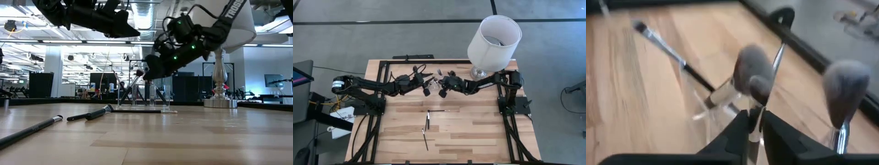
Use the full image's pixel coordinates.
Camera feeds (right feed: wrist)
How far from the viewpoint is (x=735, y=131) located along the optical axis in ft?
0.244

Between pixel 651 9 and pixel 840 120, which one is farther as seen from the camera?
pixel 651 9

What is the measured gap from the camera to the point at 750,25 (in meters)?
0.400

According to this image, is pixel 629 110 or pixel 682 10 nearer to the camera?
pixel 629 110

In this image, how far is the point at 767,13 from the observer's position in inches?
15.95

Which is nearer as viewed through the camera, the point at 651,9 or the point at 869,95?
the point at 869,95

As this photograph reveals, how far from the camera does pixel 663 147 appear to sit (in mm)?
186

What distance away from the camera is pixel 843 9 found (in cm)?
293.8

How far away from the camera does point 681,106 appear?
8.85 inches

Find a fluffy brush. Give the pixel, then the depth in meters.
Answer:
[751, 67], 0.101 meters

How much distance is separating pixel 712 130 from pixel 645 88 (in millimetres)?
108

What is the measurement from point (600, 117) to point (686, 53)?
0.150m

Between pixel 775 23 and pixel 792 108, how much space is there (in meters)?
0.222

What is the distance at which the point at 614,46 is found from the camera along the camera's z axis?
11.54 inches

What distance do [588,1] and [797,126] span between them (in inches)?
16.92

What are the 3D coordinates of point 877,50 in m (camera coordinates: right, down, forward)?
(1.773, -0.387, 2.120)

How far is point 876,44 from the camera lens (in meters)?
2.242

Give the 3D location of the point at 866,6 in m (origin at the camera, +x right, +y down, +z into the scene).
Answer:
(2.365, -1.341, 3.078)
